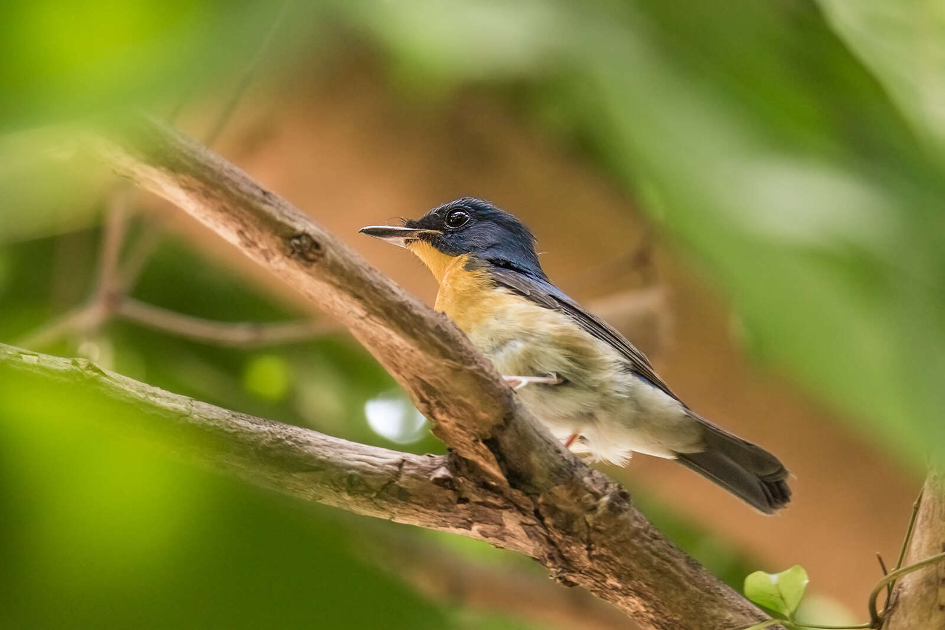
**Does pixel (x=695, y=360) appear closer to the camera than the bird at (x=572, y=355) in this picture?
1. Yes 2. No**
2

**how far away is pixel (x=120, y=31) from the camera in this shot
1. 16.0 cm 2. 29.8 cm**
1

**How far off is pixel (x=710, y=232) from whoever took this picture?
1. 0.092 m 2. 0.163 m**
2

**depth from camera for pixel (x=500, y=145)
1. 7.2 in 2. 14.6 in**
2

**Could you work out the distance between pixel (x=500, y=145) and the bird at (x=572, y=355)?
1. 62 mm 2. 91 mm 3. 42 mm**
1

